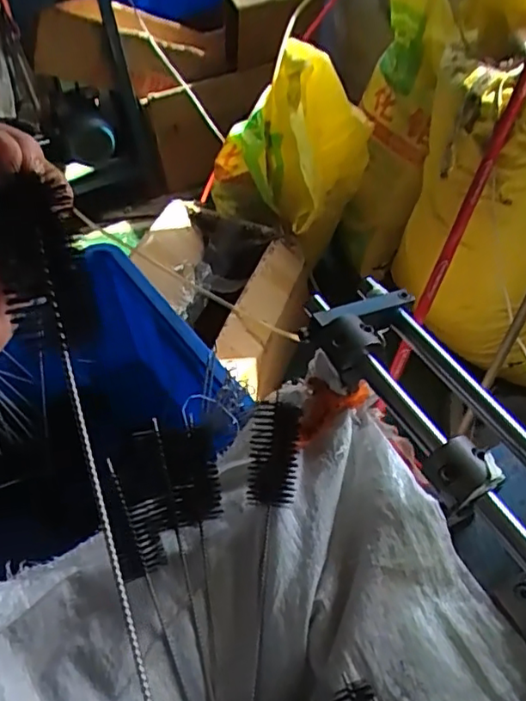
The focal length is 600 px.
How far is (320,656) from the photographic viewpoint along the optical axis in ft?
1.31

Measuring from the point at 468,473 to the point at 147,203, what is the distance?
5.762 ft

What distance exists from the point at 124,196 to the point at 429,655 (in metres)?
1.76

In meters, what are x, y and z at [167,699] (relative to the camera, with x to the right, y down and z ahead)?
(-0.064, 0.234, 0.399)

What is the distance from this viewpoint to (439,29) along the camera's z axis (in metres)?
1.30

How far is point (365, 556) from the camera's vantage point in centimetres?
41.3

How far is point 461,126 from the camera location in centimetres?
105.9

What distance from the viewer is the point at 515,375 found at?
48.44 inches

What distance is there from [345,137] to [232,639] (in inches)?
52.13

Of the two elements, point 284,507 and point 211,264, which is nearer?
point 284,507

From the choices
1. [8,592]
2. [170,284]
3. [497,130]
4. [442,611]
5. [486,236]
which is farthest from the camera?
[170,284]

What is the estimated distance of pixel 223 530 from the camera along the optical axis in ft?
1.49

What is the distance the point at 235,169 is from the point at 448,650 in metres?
1.27

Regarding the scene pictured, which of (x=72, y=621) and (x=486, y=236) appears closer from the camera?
(x=72, y=621)

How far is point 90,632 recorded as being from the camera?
419 millimetres

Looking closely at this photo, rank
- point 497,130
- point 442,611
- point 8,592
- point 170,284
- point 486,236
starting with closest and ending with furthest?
point 442,611 → point 8,592 → point 497,130 → point 486,236 → point 170,284

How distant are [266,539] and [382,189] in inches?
49.71

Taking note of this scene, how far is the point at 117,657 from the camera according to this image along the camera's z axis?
15.90 inches

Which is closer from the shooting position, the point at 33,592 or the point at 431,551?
the point at 431,551

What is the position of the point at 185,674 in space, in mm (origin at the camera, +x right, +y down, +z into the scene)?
(-53, 220, 405)

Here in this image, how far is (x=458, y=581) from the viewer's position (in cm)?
41.8

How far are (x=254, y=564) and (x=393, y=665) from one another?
0.11m

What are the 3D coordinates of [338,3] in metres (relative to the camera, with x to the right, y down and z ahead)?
(0.232, -1.070, 1.873)
